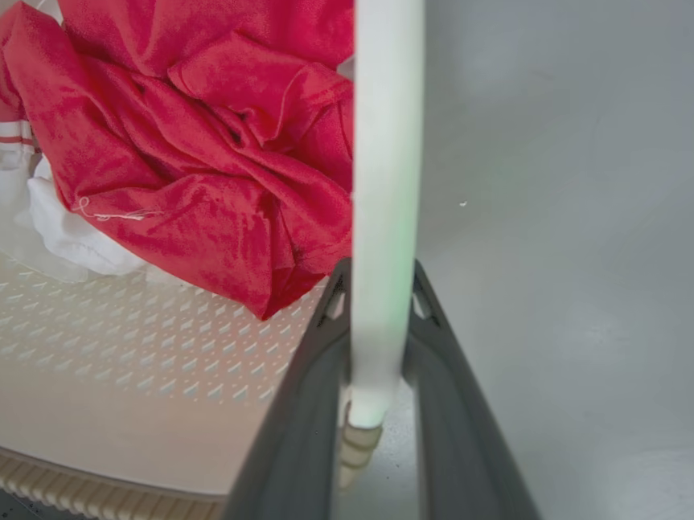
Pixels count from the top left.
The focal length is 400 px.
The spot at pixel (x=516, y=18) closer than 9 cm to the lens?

nope

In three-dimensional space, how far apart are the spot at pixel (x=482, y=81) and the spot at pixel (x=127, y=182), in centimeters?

roughly 21.1 cm

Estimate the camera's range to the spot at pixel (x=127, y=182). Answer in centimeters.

Somewhere near 22.8 cm.

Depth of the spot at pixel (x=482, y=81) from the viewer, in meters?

It's 0.222 m away.

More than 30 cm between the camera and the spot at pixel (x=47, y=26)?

nope

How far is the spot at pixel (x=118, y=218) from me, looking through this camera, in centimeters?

Close to 23.0 cm.

